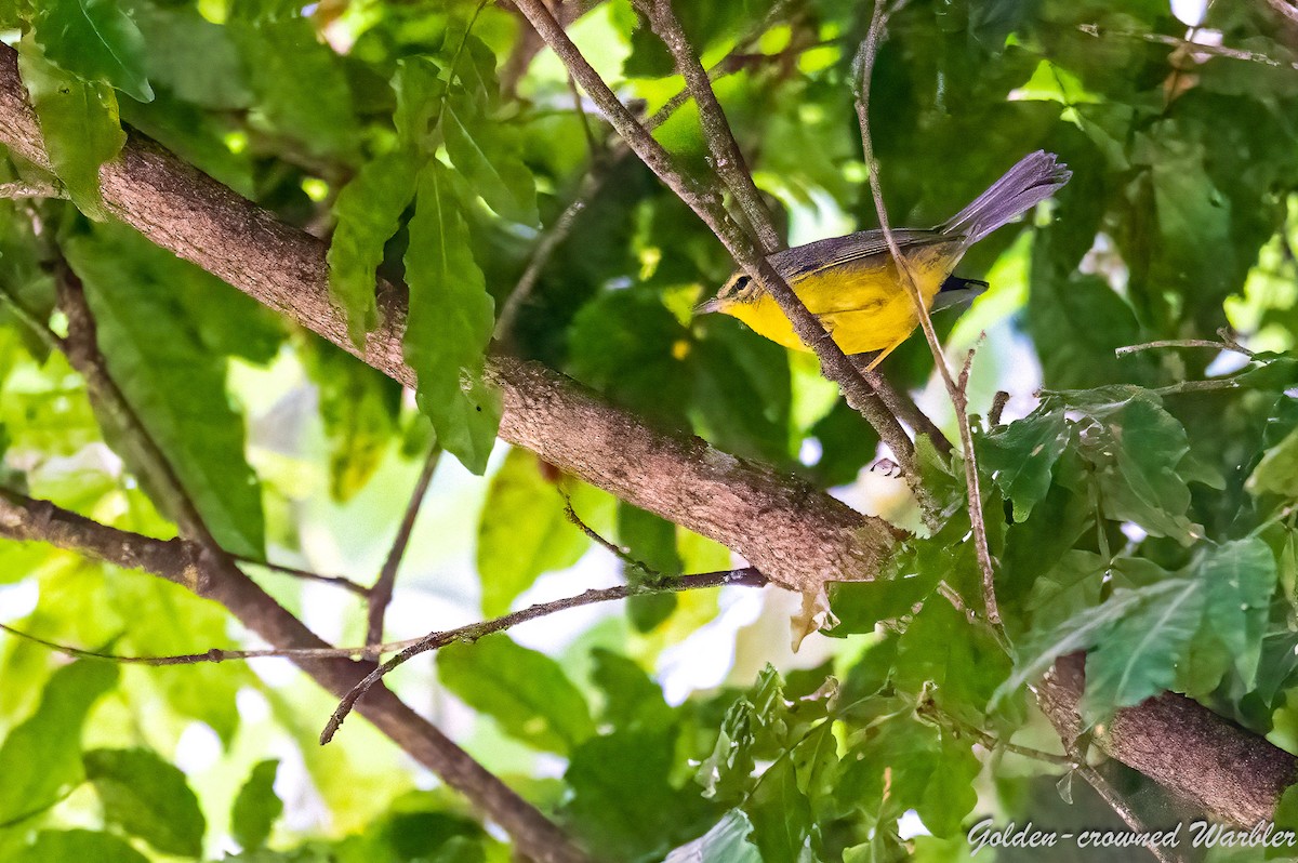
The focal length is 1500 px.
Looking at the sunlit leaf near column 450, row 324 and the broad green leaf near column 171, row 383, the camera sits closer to the sunlit leaf.
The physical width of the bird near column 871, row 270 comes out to 0.038 metres.
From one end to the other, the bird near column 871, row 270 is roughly 0.138 metres.
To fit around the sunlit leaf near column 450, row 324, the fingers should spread 0.023 metres.
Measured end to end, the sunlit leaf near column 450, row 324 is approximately 0.083 metres.
